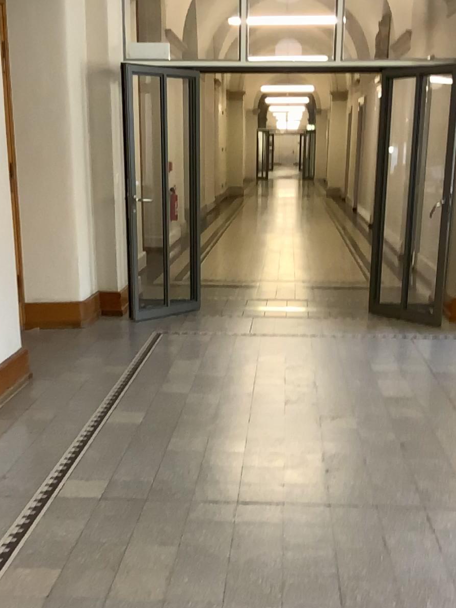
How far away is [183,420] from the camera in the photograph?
14.7 ft

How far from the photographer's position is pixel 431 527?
3206 millimetres

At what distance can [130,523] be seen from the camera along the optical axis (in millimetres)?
3258

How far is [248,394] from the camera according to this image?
4937mm

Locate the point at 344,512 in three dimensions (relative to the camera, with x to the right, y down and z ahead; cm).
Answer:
(48, 87, 335)

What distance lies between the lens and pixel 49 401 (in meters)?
4.79

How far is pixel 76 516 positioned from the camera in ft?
10.9

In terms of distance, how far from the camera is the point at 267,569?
2.89 metres

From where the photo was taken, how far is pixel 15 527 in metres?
3.20

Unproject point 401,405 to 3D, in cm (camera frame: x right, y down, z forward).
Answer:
(101, 59, 471)

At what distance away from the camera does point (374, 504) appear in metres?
3.42
